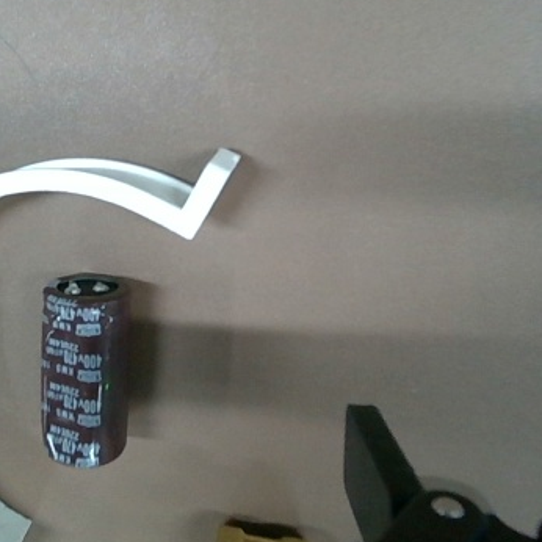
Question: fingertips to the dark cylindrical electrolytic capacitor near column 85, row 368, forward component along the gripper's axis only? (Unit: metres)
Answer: 0.035

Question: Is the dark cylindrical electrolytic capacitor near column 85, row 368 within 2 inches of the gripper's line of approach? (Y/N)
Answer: Y

